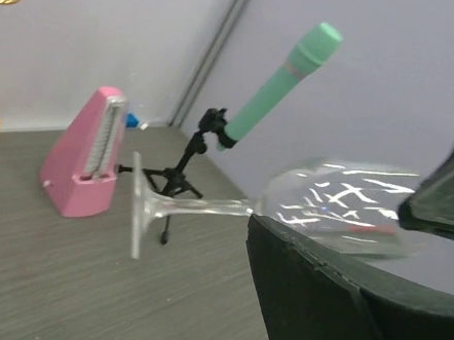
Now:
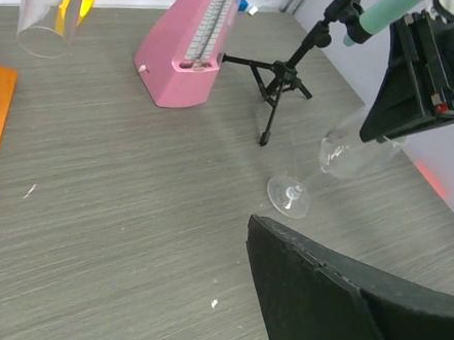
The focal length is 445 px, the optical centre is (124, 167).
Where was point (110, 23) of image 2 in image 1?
[13, 145]
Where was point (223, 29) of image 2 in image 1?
[115, 144]
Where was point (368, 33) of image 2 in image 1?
[233, 139]
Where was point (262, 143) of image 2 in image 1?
[163, 241]
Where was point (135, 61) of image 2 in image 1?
[39, 177]
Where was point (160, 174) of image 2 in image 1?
[71, 280]
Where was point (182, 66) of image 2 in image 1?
[82, 178]
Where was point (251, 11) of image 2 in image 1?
[142, 127]
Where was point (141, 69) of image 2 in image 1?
[45, 184]
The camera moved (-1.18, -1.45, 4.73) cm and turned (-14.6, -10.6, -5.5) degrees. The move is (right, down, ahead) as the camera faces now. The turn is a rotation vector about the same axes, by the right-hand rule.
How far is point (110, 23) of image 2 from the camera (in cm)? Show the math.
Match in image 1: (13, 145)
Lens distortion: small
With the camera's turn undone = (13, 145) rotated by (14.6, 10.6, 5.5) degrees = (103, 22)
Disparity in x = 103 - 110 = -7 px, too small to triangulate
Depth: about 73.2 cm
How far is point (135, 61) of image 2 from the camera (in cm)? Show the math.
Match in image 1: (39, 177)
Lens distortion: small
With the camera's turn undone = (39, 177) rotated by (14.6, 10.6, 5.5) degrees = (126, 58)
Disparity in x = 126 - 135 = -9 px, too small to triangulate
Depth: about 69.0 cm
